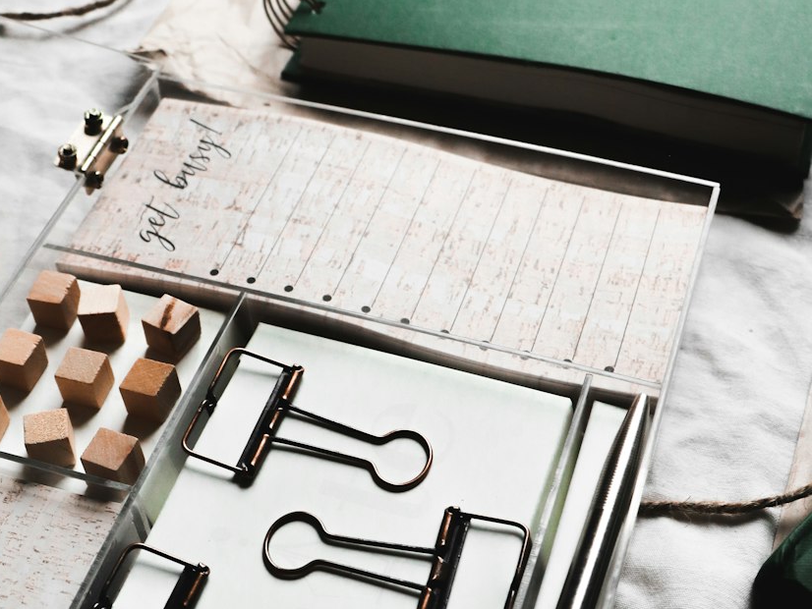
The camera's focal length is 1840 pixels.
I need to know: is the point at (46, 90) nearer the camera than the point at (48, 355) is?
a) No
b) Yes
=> a
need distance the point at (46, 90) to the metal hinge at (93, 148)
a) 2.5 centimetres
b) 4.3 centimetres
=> b
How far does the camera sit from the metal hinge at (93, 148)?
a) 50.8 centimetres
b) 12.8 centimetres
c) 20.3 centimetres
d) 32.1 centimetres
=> a
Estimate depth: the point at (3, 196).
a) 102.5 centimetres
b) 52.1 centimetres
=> b
